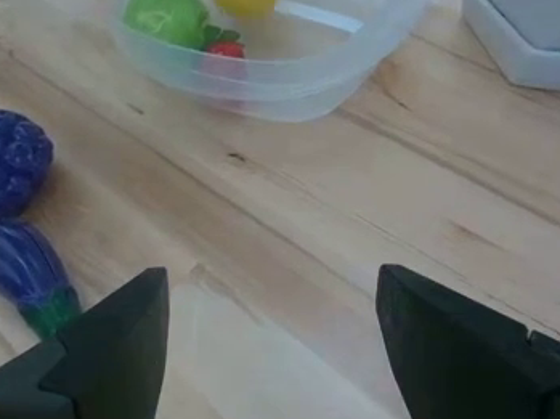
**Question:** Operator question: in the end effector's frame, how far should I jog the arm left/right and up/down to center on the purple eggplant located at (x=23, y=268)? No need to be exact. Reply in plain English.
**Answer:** The in-plane displacement from the gripper axis to the purple eggplant located at (x=23, y=268) amounts to 10 centimeters to the left and 6 centimeters down.

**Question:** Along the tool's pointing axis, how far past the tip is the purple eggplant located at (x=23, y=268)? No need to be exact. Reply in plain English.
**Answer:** The axial distance from the jaws to the purple eggplant located at (x=23, y=268) is 11 centimeters.

